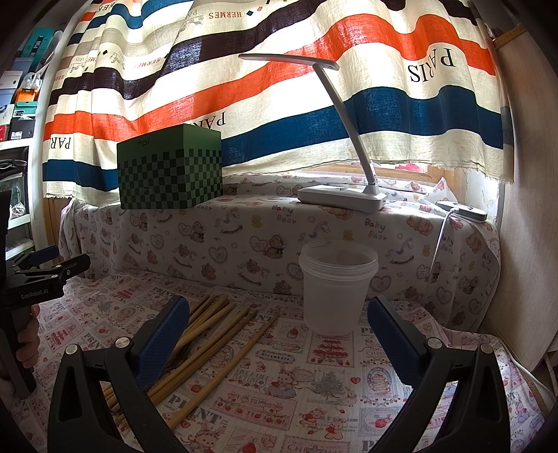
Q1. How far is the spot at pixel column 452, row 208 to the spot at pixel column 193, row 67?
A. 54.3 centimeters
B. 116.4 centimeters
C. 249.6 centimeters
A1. A. 54.3 centimeters

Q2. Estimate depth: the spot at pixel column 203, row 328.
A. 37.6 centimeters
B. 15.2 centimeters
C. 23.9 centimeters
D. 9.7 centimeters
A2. C. 23.9 centimeters

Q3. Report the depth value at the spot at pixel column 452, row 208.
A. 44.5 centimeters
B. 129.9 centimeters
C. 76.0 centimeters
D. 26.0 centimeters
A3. D. 26.0 centimeters

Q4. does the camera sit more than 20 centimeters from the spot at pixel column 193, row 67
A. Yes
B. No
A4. A. Yes

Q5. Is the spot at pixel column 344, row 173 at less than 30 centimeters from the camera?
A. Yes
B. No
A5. B. No

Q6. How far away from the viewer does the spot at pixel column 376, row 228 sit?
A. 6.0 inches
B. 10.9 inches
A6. B. 10.9 inches

